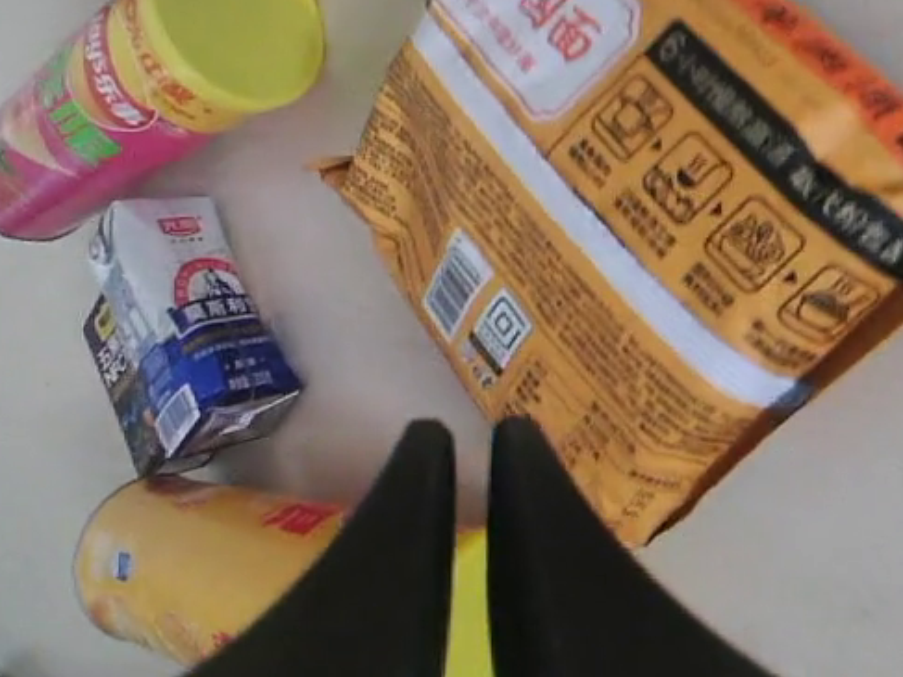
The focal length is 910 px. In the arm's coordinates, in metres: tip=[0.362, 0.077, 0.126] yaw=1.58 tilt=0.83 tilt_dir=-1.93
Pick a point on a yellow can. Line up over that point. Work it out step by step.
Yellow can: at (197, 566)
Going straight down, the gripper lands at: (799, 373)
Error right in the image ≈ -0.200 m
Error up in the image ≈ -0.100 m
Image right, in the arm's axes = (cos(yaw), sin(yaw)) = (cos(1.58), sin(1.58)) = (-0.009, 1.000)
Image up, in the arm's axes = (-sin(yaw), cos(yaw)) = (-1.000, -0.009)
Move = error right × image right + error up × image up = -0.200 × (-0.009, 1.000) + (-0.100) × (-1.000, -0.009) = (0.102, -0.199) m
New position = tip + move = (0.362, 0.077) + (0.102, -0.199) = (0.464, -0.122) m
Length of the move = √(0.102² + (-0.199)²) = 0.224 m
Already lined up (within 0.02 m)? 0.224 ≥ 0.02, so no
